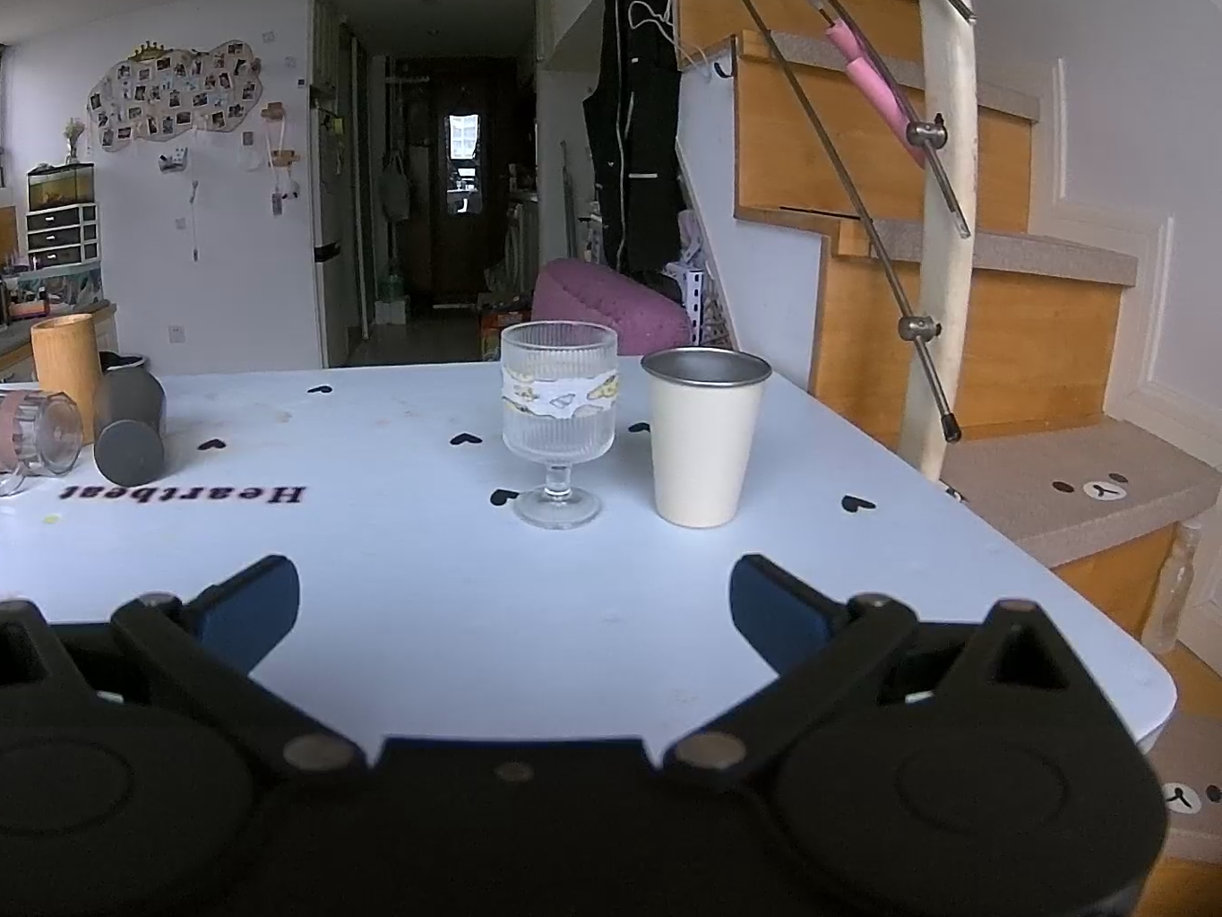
If the camera faces along -z, as in OpenGL, which would have the larger z coordinate, the wooden staircase at pixel (x=1044, y=330) or the cream metal cup at pixel (x=703, y=433)?
the cream metal cup
Which direction, right or left, is a sideways-moving arm going if it passes over the white rail post at pixel (x=959, y=129) before the cream metal cup at pixel (x=703, y=433)?
left
Picture this frame reflected across its vertical center line. On which side of the wooden staircase at pixel (x=1044, y=330), left or right, does the cream metal cup at pixel (x=703, y=433) land?
right
If you set aside whichever of the white rail post at pixel (x=959, y=129) and the wooden staircase at pixel (x=1044, y=330) is farther from the camera, is the white rail post at pixel (x=959, y=129) what remains?
yes
